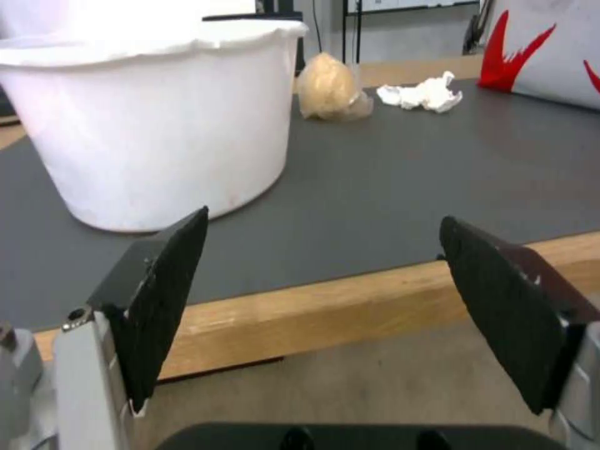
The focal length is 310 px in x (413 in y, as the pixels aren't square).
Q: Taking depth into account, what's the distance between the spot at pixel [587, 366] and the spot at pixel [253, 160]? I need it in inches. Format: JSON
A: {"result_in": 7}
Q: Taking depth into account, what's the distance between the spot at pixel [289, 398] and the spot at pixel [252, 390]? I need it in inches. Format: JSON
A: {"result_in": 5}
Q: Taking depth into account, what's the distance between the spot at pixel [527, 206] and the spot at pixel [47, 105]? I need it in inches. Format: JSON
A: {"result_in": 12}
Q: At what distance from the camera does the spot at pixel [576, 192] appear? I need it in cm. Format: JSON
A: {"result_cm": 23}
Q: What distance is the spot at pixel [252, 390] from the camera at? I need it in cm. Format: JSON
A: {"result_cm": 105}
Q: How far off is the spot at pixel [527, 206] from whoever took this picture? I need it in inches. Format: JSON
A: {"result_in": 9}
